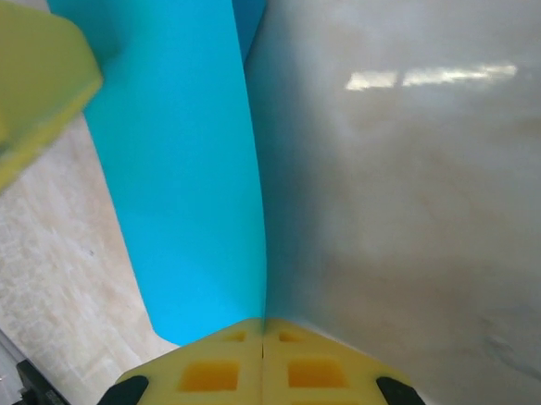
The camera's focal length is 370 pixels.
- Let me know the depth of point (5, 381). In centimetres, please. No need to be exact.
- 52 cm
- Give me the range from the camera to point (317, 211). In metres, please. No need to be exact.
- 0.09 m
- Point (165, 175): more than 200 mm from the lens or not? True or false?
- False
